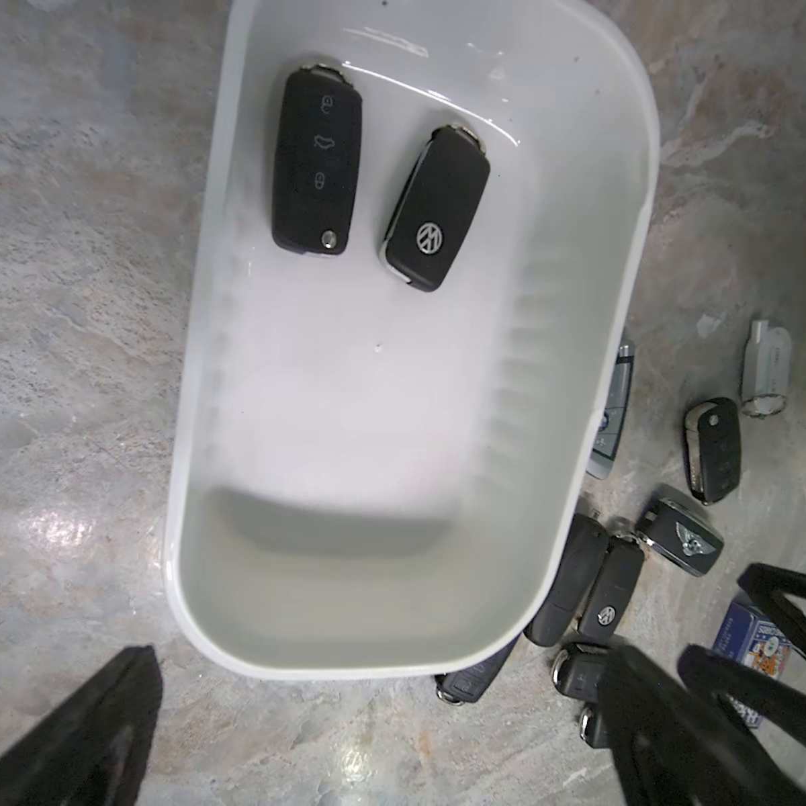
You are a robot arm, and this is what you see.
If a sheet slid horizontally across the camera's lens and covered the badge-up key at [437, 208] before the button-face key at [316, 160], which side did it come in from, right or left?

right

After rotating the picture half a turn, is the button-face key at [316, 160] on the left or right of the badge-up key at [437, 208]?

right

